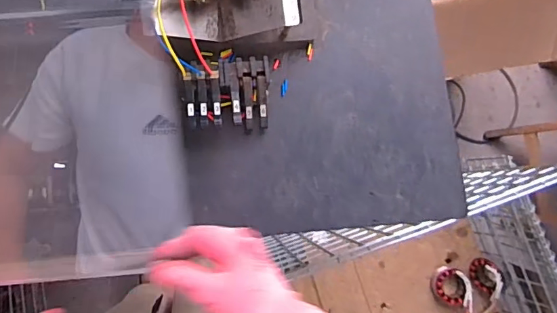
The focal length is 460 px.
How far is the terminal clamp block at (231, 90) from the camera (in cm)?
55.9
